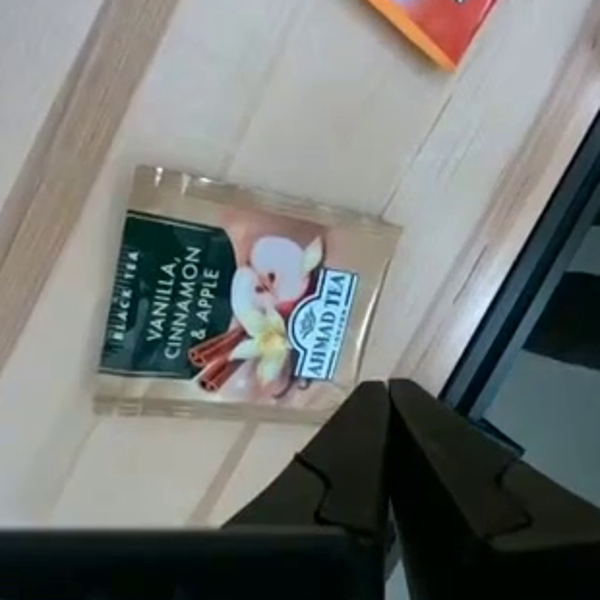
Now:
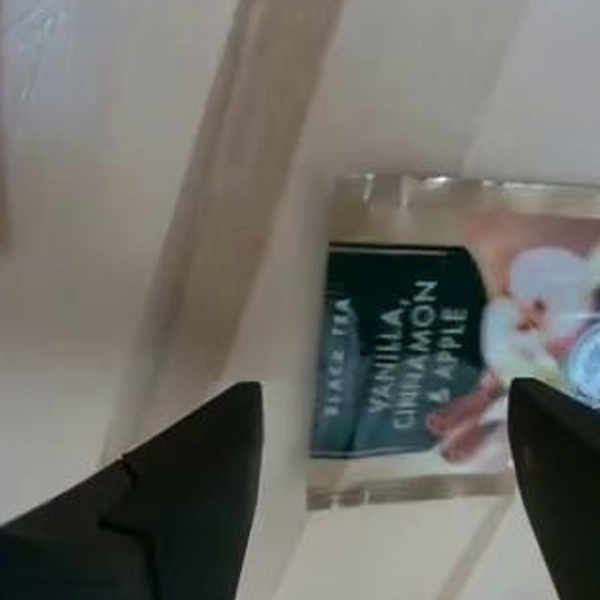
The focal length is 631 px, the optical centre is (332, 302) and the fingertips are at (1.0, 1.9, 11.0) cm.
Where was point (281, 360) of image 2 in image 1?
[85, 291]
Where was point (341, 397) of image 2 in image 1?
[127, 326]
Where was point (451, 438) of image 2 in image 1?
[207, 369]
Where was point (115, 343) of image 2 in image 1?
out of view
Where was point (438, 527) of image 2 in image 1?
[197, 443]
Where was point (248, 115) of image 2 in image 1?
[81, 117]
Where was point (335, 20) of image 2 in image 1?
[145, 71]
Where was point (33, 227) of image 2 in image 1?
out of view
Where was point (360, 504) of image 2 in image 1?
[135, 415]
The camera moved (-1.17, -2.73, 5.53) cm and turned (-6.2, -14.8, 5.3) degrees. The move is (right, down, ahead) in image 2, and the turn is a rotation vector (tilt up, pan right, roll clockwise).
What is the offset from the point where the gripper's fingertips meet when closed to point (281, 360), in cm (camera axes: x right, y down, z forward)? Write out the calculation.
Match in image 1: (85, 291)
Lens distortion: small
With the camera's turn undone = (85, 291) rotated by (6.2, 14.8, -5.3) degrees = (255, 239)
Disparity in y = 239 − 360 = -121 px
Pixels from centre = 239 − 302 = -63 px
Depth = (focal length × move down − pixels from centre × move ahead) / disparity = (631 × (-2.73) − (-63) × 5.53) / (-121) = (-1722.63 − (-348.39)) / (-121) = -1374.24 / (-121) = 11.4 cm
Right of the camera = (x − centre x) × depth / focal length = (281 − 332) × 11.4 / 631 = -0.9 cm
Down from the camera = (y − centre y) × depth / focal length = (360 − 302) × 11.4 / 631 = 1.0 cm
Offset = (right, down, depth) − fingertips = (-0.9, 1.0, 11.4) − (1.0, 1.9, 11.0) = (-1.9, -0.9, 0.4) cm
Is that point where the fingertips would close? maybe
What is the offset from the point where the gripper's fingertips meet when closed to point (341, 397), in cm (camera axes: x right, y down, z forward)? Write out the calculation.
Match in image 1: (127, 326)
Lens distortion: small
With the camera's turn undone = (127, 326) rotated by (6.2, 14.8, -5.3) degrees = (296, 268)
Disparity in y = 268 − 397 = -129 px
Pixels from centre = 268 − 302 = -34 px
Depth = (focal length × move down − pixels from centre × move ahead) / disparity = (631 × (-2.73) − (-34) × 5.53) / (-129) = (-1722.63 − (-188.02)) / (-129) = -1534.61 / (-129) = 11.9 cm
Right of the camera = (x − centre x) × depth / focal length = (341 − 332) × 11.9 / 631 = 0.2 cm
Down from the camera = (y − centre y) × depth / focal length = (397 − 302) × 11.9 / 631 = 1.8 cm
Offset = (right, down, depth) − fingertips = (0.2, 1.8, 11.9) − (1.0, 1.9, 11.0) = (-0.8, -0.1, 0.9) cm
Is that point where the fingertips would close? maybe
